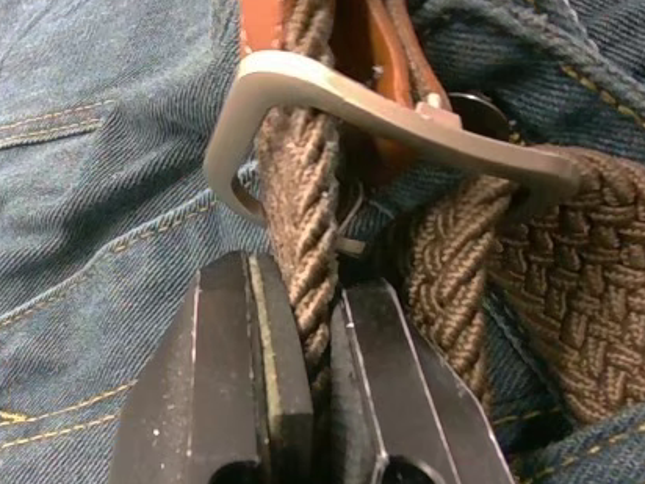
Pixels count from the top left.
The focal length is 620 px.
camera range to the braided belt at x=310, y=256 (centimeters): 7.4
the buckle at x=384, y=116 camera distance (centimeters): 6.9
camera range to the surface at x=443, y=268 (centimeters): 8.1
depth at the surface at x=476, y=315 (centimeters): 8.0
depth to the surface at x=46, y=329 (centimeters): 15.1
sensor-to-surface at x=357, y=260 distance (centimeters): 8.6
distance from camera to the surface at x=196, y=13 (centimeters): 18.1
